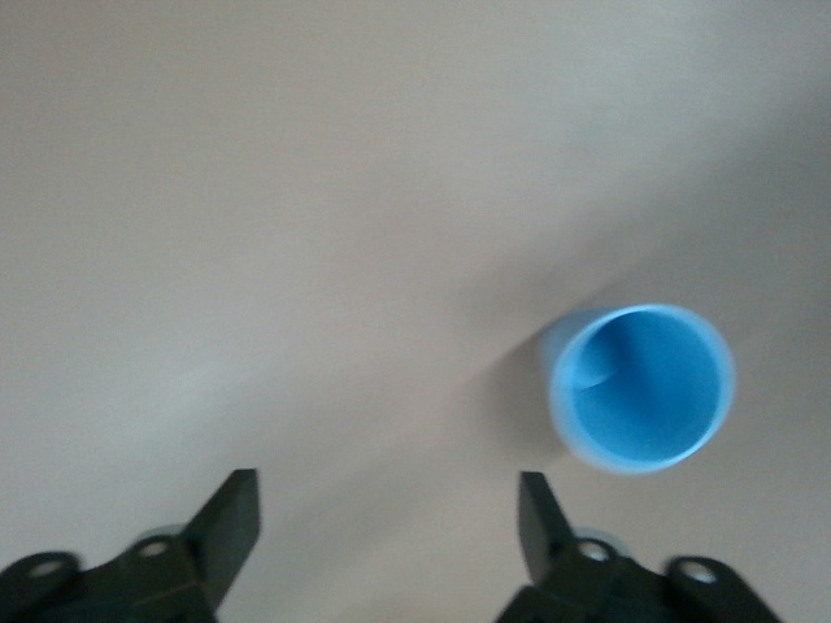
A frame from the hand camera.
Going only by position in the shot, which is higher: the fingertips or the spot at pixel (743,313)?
In the shot, the spot at pixel (743,313) appears higher than the fingertips.
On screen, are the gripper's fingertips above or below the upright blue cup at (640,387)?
The gripper's fingertips appear below the upright blue cup at (640,387) in the camera image.
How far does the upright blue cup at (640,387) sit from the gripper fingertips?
The upright blue cup at (640,387) sits 216 millimetres from the gripper's fingertips.
